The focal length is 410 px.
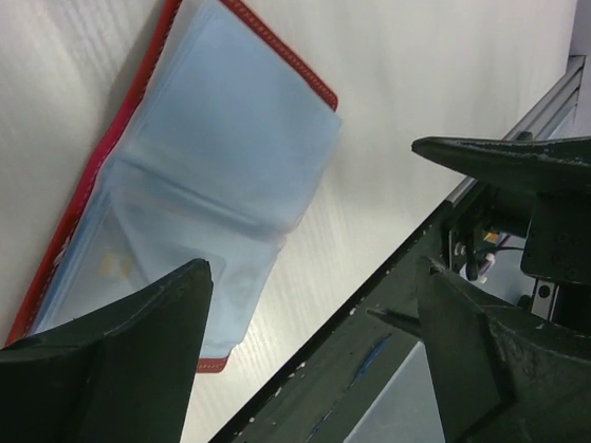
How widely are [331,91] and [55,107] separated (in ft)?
0.434

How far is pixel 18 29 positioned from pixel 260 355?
0.626 feet

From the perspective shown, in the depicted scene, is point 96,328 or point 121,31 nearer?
point 96,328

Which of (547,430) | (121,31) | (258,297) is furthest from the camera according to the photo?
(258,297)

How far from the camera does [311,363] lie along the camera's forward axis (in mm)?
281

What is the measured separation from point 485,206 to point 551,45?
21.6 cm

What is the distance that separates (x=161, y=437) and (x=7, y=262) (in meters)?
0.078

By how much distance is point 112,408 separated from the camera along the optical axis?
0.261 feet

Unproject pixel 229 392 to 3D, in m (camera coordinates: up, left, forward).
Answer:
(-0.096, 0.037, 0.233)

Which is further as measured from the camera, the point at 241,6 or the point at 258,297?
the point at 258,297

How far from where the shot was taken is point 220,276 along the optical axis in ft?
0.618

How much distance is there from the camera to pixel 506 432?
77 mm

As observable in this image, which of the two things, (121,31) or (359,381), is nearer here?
(121,31)

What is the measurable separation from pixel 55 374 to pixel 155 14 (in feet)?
0.415

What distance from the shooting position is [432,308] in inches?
4.89

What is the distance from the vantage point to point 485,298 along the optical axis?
0.332 feet

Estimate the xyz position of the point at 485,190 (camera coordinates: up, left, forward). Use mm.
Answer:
(30, -189, 401)

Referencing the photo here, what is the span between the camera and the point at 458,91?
32.4 cm

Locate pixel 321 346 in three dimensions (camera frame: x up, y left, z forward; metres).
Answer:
(-0.086, -0.018, 0.286)

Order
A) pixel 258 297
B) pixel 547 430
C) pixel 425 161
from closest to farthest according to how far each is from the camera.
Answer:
pixel 547 430, pixel 258 297, pixel 425 161

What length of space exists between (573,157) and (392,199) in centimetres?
15.7

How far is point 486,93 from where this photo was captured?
36.5cm

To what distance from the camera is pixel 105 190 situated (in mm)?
143
